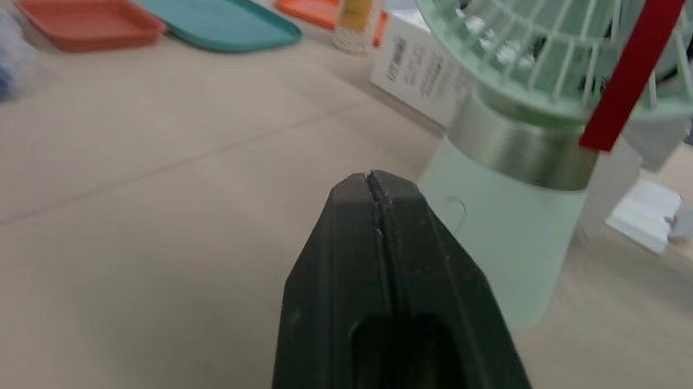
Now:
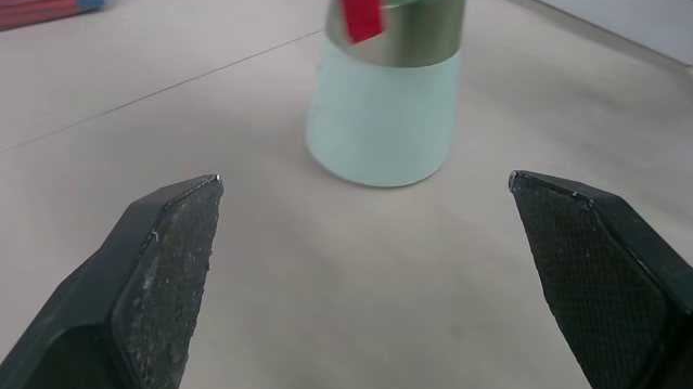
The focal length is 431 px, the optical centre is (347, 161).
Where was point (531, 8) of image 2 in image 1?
[439, 133]
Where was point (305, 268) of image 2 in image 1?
out of view
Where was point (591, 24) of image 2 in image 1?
hidden
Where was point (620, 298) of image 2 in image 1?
on the gripper
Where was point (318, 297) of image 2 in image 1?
out of view
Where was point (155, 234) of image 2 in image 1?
on the gripper
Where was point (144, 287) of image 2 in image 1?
on the gripper
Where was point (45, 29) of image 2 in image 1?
out of view
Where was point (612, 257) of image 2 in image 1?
on the gripper
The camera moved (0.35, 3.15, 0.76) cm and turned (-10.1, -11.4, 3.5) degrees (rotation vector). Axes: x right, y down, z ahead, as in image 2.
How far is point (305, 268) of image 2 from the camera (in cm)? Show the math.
Match in image 1: out of view, so can't triangulate
Depth by eye ~ 17.8 cm
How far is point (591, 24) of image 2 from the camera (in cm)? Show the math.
Match in image 1: hidden, so can't triangulate
Depth by eye ~ 38.6 cm
